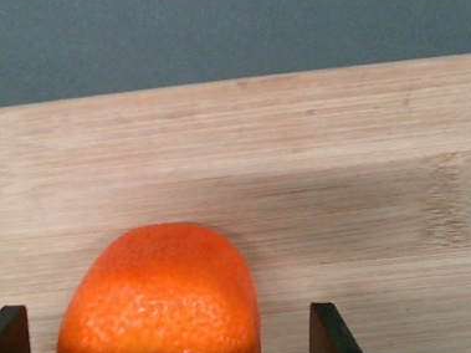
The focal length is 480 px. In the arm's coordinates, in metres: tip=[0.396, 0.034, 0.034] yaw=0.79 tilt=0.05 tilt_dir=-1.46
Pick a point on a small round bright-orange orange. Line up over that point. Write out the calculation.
Small round bright-orange orange: at (158, 333)
Spot straight below the gripper: (171, 335)
Gap right in the picture: about -0.001 m
Gap up in the picture: about 0.016 m
Picture right, in the arm's axes = (cos(yaw), sin(yaw)) = (cos(0.79), sin(0.79)) = (0.704, 0.710)
Picture up, in the arm's axes = (-sin(yaw), cos(yaw)) = (-0.710, 0.704)
Move = gap right * picture right + gap up * picture up = -0.001 * (0.704, 0.710) + 0.016 * (-0.710, 0.704) = (-0.012, 0.011) m
Target = tip + move = (0.396, 0.034) + (-0.012, 0.011) = (0.384, 0.045) m
Distance to move = sqrt((-0.012)^2 + 0.011^2) = 0.016 m
Lined up before the move (within 0.02 m)? 0.016 < 0.02, so yes
